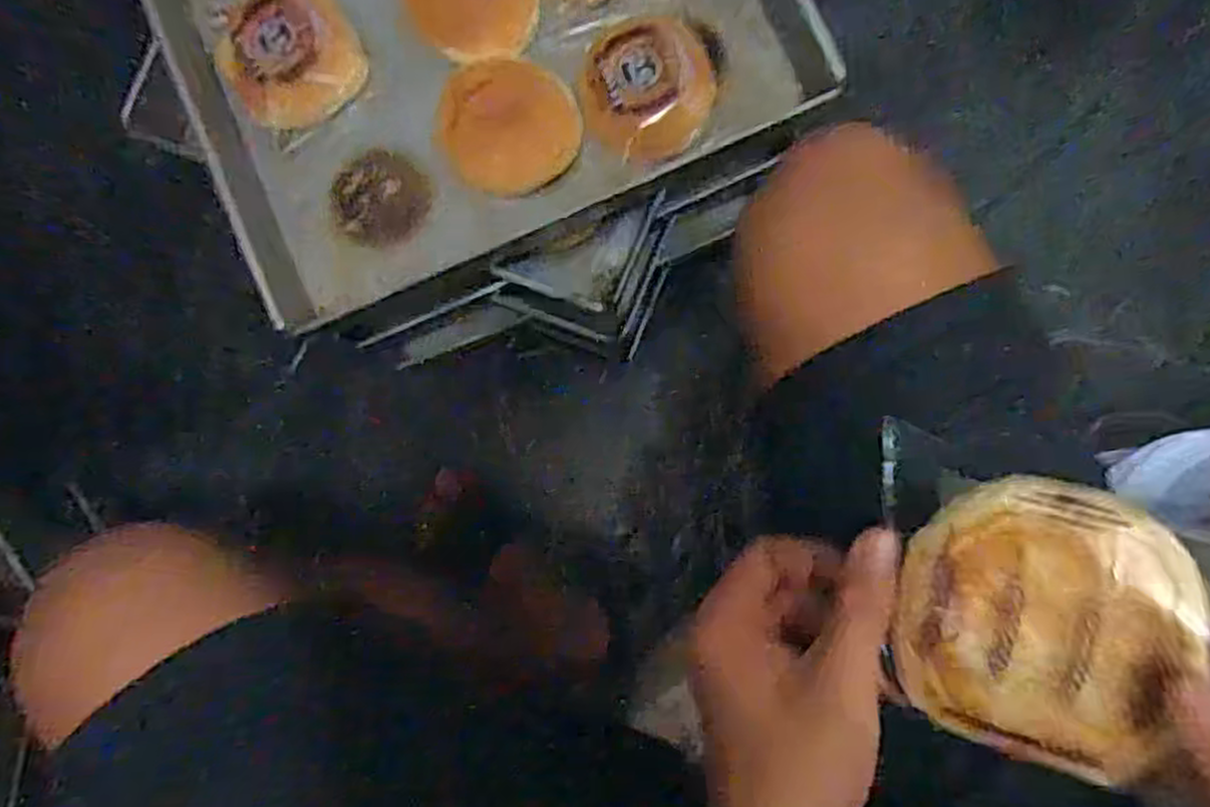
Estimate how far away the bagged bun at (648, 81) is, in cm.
56.1
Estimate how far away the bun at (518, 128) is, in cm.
56.4
